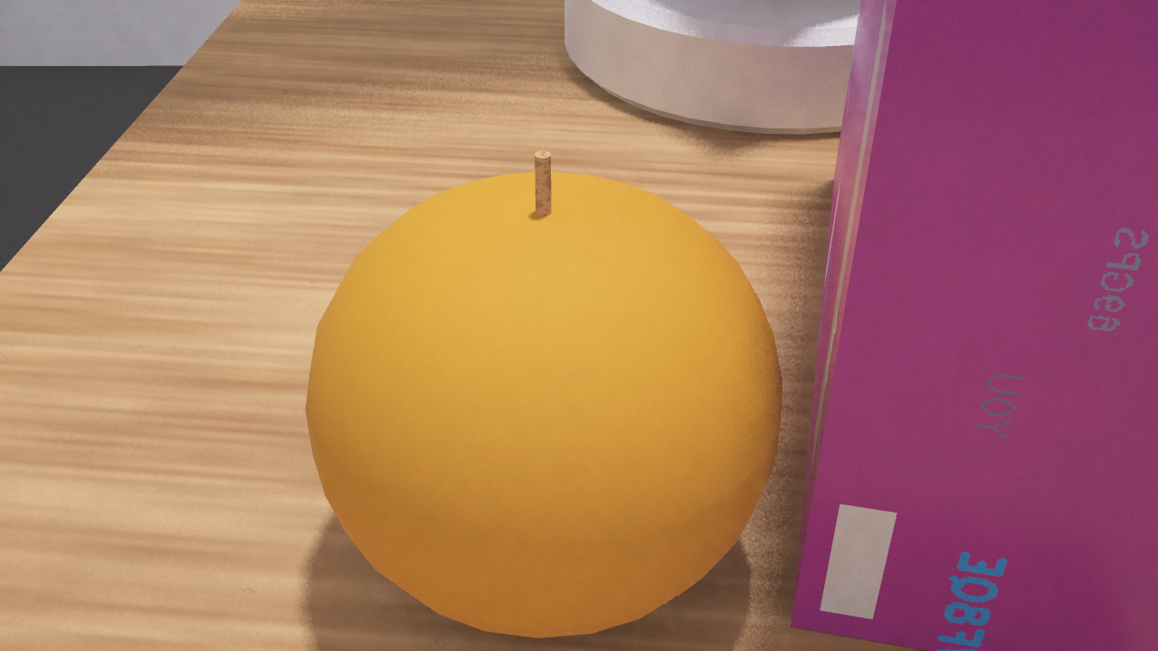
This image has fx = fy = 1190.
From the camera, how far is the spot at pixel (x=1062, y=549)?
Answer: 192 mm.
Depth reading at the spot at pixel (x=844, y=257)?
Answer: 200 mm.
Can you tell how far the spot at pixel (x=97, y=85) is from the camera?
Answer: 2620 mm.
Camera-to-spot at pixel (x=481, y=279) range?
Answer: 177 mm.
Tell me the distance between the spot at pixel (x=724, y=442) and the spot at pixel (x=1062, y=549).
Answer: 60 mm.
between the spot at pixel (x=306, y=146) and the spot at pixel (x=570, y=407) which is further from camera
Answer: The spot at pixel (x=306, y=146).
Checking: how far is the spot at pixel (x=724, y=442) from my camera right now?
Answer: 181 mm.
